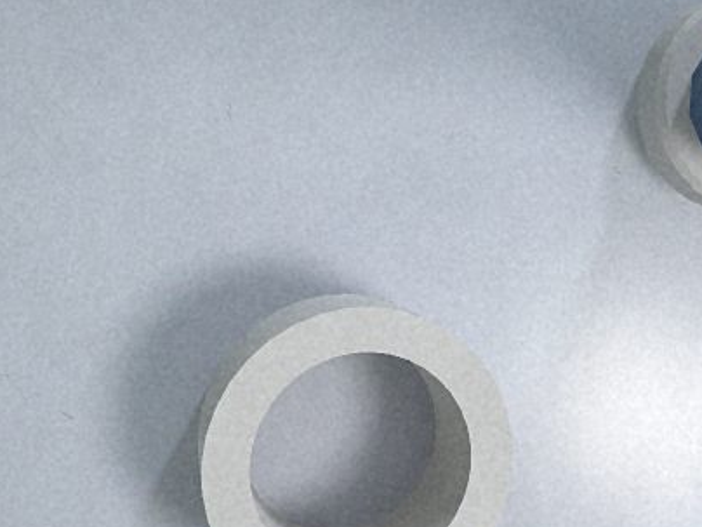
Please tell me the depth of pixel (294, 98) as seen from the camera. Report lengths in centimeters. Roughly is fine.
38 centimeters
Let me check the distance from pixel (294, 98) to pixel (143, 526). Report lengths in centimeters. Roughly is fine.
17 centimeters
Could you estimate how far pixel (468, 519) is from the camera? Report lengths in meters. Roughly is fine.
0.35 meters
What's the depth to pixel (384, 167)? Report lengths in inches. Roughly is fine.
15 inches
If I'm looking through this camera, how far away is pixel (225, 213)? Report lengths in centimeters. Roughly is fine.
38 centimeters
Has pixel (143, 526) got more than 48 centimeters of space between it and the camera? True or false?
false
